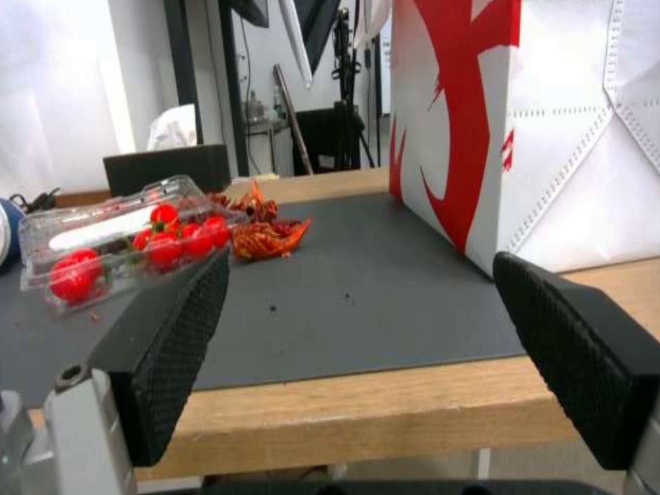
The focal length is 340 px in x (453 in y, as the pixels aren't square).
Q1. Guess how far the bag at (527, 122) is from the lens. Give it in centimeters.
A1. Approximately 24.5 centimeters

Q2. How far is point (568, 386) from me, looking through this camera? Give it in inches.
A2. Approximately 3.5 inches

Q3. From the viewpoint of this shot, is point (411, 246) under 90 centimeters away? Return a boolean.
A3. True

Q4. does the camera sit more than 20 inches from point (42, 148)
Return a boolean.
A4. True

